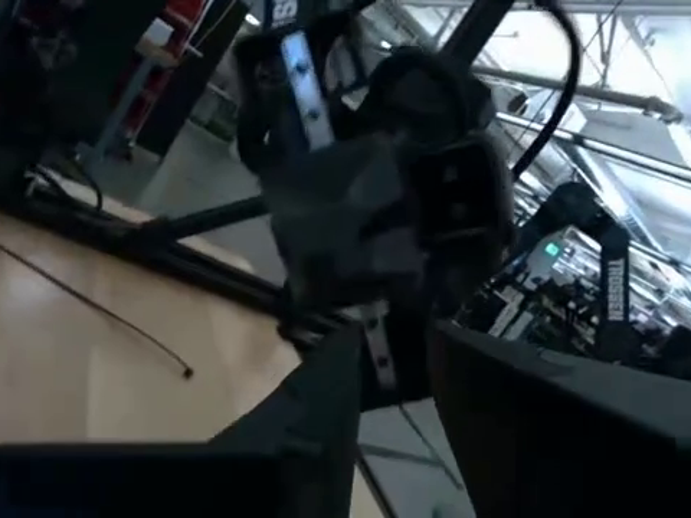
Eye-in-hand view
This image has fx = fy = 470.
Can you see the very thin black strip? -> Yep.
Tell which is farther away: the spot at x=373, y=478 or the spot at x=634, y=203. -> The spot at x=634, y=203.
What's the depth of the spot at x=249, y=344 in this frame in centimeters? -> 53.5cm.
